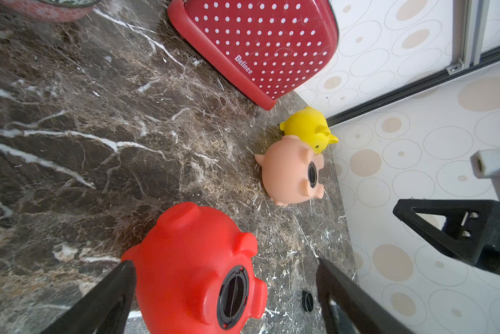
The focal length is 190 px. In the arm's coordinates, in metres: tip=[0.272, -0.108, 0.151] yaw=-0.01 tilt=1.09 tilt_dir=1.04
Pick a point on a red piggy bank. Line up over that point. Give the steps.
Red piggy bank: at (202, 292)
Spot straight below the gripper: (164, 265)
Error right in the image ≈ 0.015 m
Error up in the image ≈ -0.014 m
Image right, in the arm's axes = (cos(yaw), sin(yaw)) = (cos(-0.01), sin(-0.01)) = (1.000, -0.010)
Image up, in the arm's axes = (-sin(yaw), cos(yaw)) = (0.010, 1.000)
Move = error right * image right + error up * image up = 0.015 * (1.000, -0.010) + (-0.014) * (0.010, 1.000) = (0.015, -0.014) m
Target = tip + move = (0.272, -0.108) + (0.015, -0.014) = (0.287, -0.122) m
Length of the move = sqrt(0.015^2 + (-0.014)^2) = 0.021 m
Lined up already (within 0.02 m)? 0.021 >= 0.02, so no
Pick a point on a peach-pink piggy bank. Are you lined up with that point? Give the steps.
Peach-pink piggy bank: at (290, 164)
Spot straight below the gripper: (164, 265)
Error right in the image ≈ 0.212 m
Error up in the image ≈ 0.135 m
Image right, in the arm's axes = (cos(yaw), sin(yaw)) = (cos(-0.01), sin(-0.01)) = (1.000, -0.010)
Image up, in the arm's axes = (-sin(yaw), cos(yaw)) = (0.010, 1.000)
Move = error right * image right + error up * image up = 0.212 * (1.000, -0.010) + 0.135 * (0.010, 1.000) = (0.213, 0.133) m
Target = tip + move = (0.272, -0.108) + (0.213, 0.133) = (0.485, 0.025) m
Length of the move = sqrt(0.213^2 + 0.133^2) = 0.251 m
Lined up (within 0.02 m)? 0.251 >= 0.02, so no
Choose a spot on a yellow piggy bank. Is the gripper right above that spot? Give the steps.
Yellow piggy bank: at (305, 124)
Spot straight below the gripper: (164, 265)
Error right in the image ≈ 0.330 m
Error up in the image ≈ 0.266 m
Image right, in the arm's axes = (cos(yaw), sin(yaw)) = (cos(-0.01), sin(-0.01)) = (1.000, -0.010)
Image up, in the arm's axes = (-sin(yaw), cos(yaw)) = (0.010, 1.000)
Move = error right * image right + error up * image up = 0.330 * (1.000, -0.010) + 0.266 * (0.010, 1.000) = (0.333, 0.263) m
Target = tip + move = (0.272, -0.108) + (0.333, 0.263) = (0.605, 0.155) m
Length of the move = sqrt(0.333^2 + 0.263^2) = 0.424 m
Lined up (within 0.02 m)? 0.424 >= 0.02, so no
